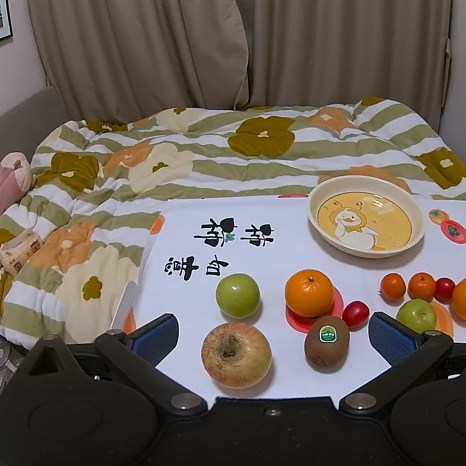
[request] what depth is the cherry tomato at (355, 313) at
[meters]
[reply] 0.336m
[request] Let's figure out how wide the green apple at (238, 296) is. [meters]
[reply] 0.053m
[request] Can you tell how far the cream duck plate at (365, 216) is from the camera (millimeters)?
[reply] 480mm
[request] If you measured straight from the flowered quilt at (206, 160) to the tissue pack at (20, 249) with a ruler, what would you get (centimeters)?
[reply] 68.1cm
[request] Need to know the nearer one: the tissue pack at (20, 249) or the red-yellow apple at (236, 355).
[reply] the red-yellow apple
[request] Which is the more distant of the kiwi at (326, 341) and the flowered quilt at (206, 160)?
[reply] the flowered quilt
